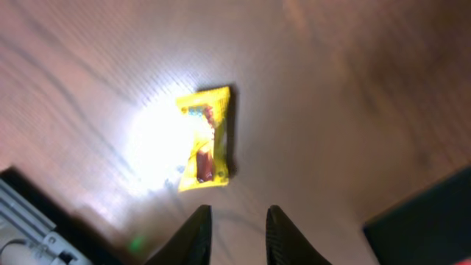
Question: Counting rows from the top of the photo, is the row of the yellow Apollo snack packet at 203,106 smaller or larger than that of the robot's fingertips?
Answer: Smaller

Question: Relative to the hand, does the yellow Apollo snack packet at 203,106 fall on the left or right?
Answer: Left

